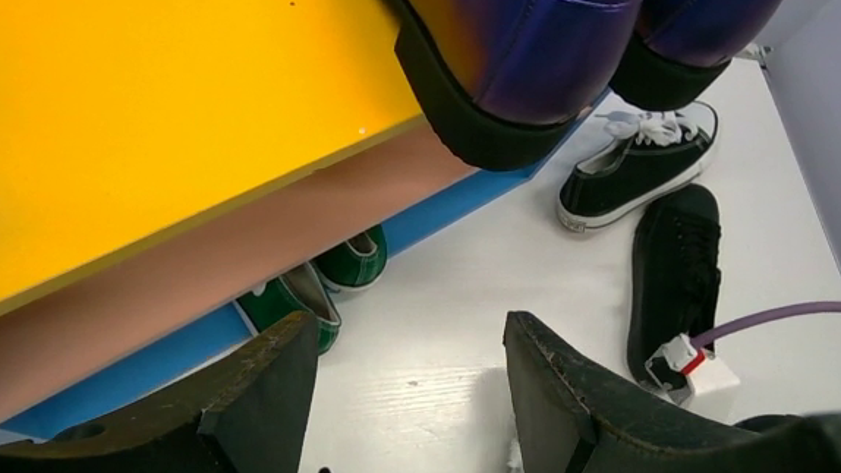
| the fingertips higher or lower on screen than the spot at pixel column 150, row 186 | lower |
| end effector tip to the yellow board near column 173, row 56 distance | 18.9 cm |
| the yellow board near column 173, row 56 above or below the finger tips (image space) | above |
